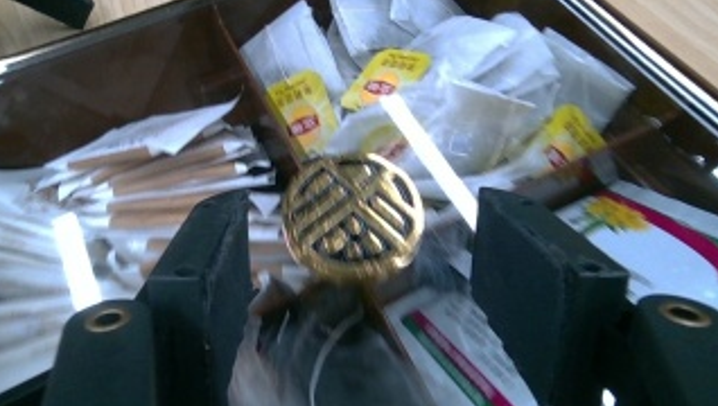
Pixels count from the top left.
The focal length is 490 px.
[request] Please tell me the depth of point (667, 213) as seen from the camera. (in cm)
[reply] Roughly 17.0 centimeters
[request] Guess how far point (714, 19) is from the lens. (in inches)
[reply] Roughly 10.7 inches
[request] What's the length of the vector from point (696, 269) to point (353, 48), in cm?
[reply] Roughly 13.6 centimeters
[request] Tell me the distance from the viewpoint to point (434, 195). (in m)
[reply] Roughly 0.158 meters
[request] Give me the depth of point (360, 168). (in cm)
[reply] Roughly 12.3 centimeters
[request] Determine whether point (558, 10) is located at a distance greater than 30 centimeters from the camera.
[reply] No
